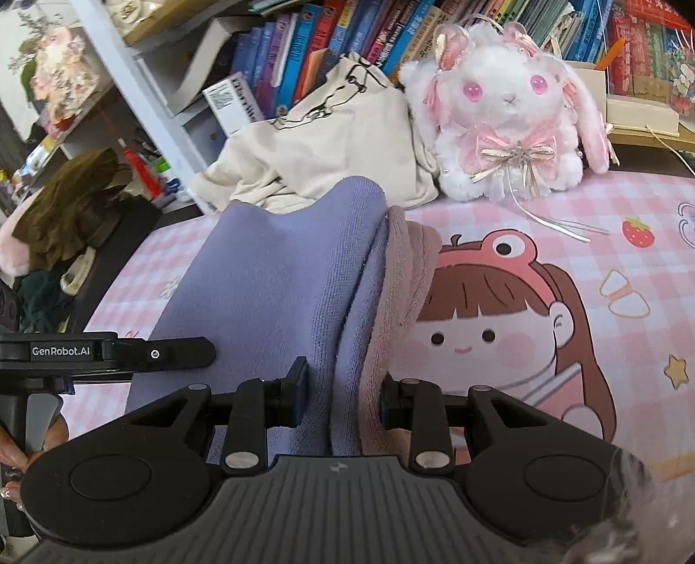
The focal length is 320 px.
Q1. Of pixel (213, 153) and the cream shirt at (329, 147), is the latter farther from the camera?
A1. no

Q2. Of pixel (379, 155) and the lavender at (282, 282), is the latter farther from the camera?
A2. no

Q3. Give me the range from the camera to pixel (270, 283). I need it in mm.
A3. 168

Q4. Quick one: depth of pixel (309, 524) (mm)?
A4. 41

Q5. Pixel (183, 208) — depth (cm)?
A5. 58.1

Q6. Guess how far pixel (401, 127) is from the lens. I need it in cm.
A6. 29.5

